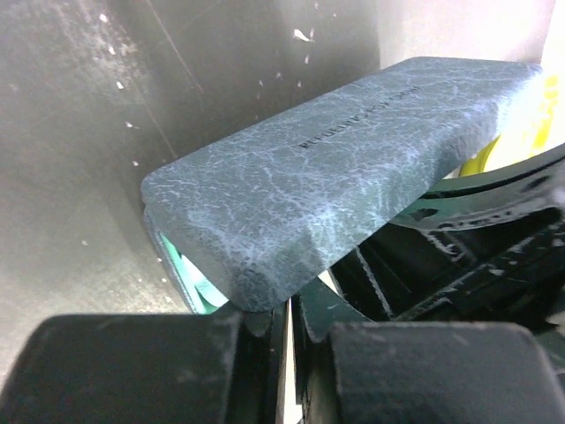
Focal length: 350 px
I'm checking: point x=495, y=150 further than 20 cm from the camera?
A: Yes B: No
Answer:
A
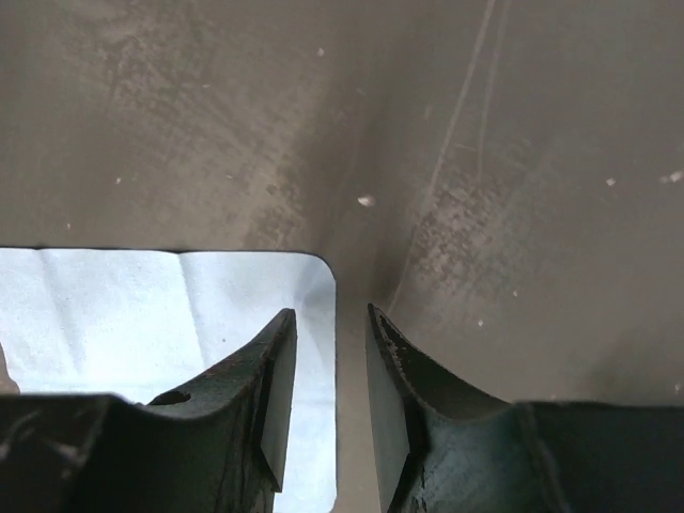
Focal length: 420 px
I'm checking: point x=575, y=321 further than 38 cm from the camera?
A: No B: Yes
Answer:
A
